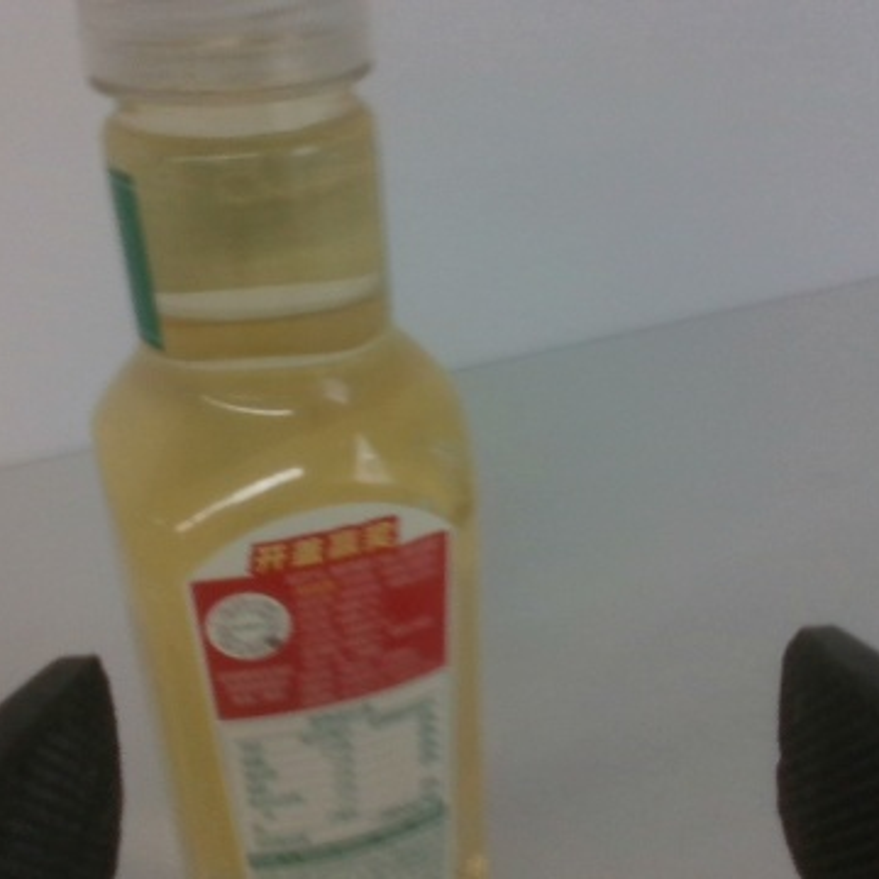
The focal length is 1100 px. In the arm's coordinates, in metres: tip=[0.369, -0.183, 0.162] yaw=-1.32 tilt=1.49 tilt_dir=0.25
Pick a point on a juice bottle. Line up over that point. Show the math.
Juice bottle: at (286, 562)
Spot straight below the gripper: below the picture
Error right in the picture ≈ -0.025 m
Error up in the picture ≈ 0.051 m
Picture right, in the arm's axes = (cos(yaw), sin(yaw)) = (cos(-1.32), sin(-1.32)) = (0.248, -0.969)
Picture up, in the arm's axes = (-sin(yaw), cos(yaw)) = (0.969, 0.248)
Move = error right · picture right + error up · picture up = -0.025 · (0.248, -0.969) + 0.051 · (0.969, 0.248) = (0.043, 0.037) m
Goal = tip + move = (0.369, -0.183) + (0.043, 0.037) = (0.412, -0.146) m
Length of the move = √(0.043² + 0.037²) = 0.057 m
Lined up before the move (within 0.02 m)? 0.057 ≥ 0.02, so no
